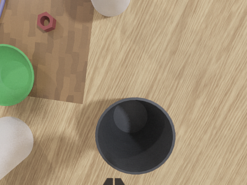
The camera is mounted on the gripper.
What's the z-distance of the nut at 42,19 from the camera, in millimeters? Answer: The camera is 273 mm from the nut at 42,19.
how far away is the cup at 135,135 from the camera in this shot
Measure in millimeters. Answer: Close to 285 mm.
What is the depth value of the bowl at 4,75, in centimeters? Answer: Approximately 28.4 cm.
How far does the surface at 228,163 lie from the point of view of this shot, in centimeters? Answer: Depth: 30.9 cm.
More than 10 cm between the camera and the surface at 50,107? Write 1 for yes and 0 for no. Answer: 1
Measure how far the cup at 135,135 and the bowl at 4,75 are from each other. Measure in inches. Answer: Just about 9.8 in.
